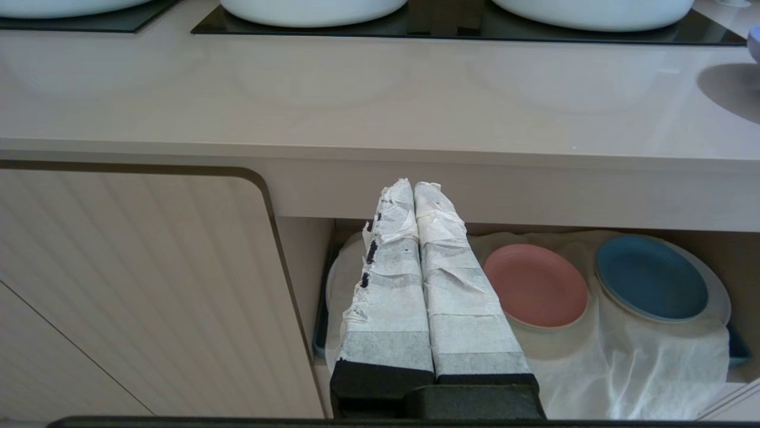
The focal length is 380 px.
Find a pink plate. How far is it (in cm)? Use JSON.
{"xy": [534, 286], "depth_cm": 75.9}
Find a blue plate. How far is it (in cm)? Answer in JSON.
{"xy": [649, 277], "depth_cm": 76.1}
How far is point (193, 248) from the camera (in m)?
0.462
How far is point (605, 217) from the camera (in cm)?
41.9
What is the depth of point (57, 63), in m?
0.486
